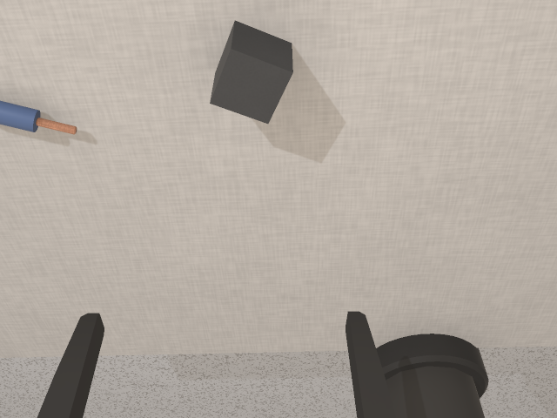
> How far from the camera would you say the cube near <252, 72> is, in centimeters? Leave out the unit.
21.1
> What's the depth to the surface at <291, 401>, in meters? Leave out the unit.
1.988
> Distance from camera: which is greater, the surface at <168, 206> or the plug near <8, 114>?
surface at <168, 206>
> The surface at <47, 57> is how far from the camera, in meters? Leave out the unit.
0.234
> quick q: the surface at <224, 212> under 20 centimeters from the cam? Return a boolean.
False
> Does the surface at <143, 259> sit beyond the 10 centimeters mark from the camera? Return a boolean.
True
